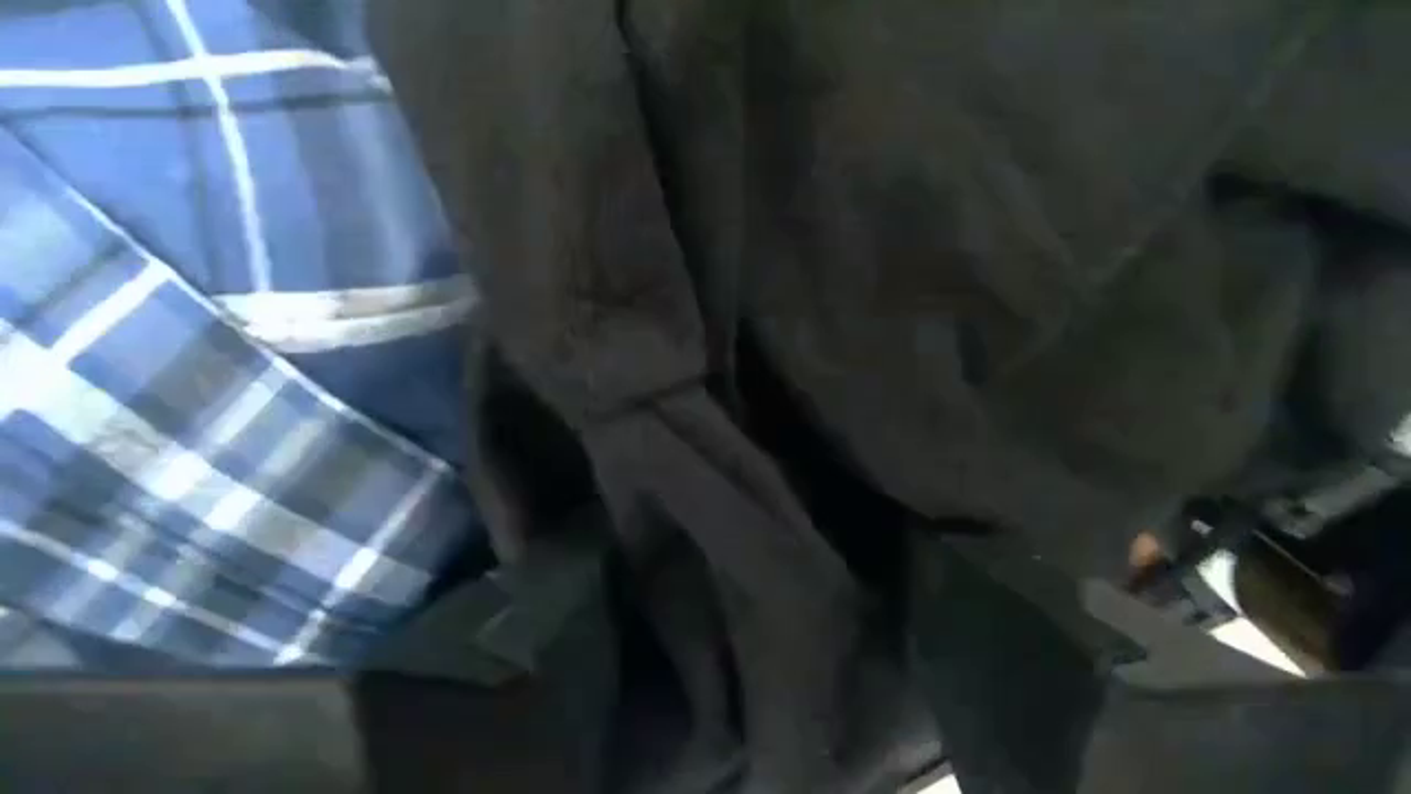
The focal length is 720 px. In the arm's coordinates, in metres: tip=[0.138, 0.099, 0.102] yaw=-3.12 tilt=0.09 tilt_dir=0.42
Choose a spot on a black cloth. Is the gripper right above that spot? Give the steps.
Black cloth: at (728, 508)
Going straight down, the gripper lands at: (771, 518)
Offset right in the image ≈ -0.006 m
Offset up in the image ≈ 0.012 m
Image right, in the arm's axes = (cos(yaw), sin(yaw)) = (cos(-3.12), sin(-3.12)) = (-1.000, -0.022)
Image up, in the arm's axes = (-sin(yaw), cos(yaw)) = (0.022, -1.000)
Move = offset right * image right + offset up * image up = -0.006 * (-1.000, -0.022) + 0.012 * (0.022, -1.000) = (0.006, -0.012) m
New position = tip + move = (0.138, 0.099) + (0.006, -0.012) = (0.144, 0.087) m
Distance to move = sqrt(0.006^2 + (-0.012)^2) = 0.013 m
Lined up (within 0.02 m)? 0.013 < 0.02, so yes
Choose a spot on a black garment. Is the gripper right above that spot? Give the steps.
Black garment: at (885, 263)
Going straight down, the gripper lands at: (771, 518)
Offset right in the image ≈ 0.013 m
Offset up in the image ≈ 0.039 m
Image right, in the arm's axes = (cos(yaw), sin(yaw)) = (cos(-3.12), sin(-3.12)) = (-1.000, -0.022)
Image up, in the arm's axes = (-sin(yaw), cos(yaw)) = (0.022, -1.000)
Move = offset right * image right + offset up * image up = 0.013 * (-1.000, -0.022) + 0.039 * (0.022, -1.000) = (-0.012, -0.039) m
New position = tip + move = (0.138, 0.099) + (-0.012, -0.039) = (0.126, 0.060) m
Distance to move = sqrt((-0.012)^2 + (-0.039)^2) = 0.041 m
Lined up (within 0.02 m)? 0.041 >= 0.02, so no
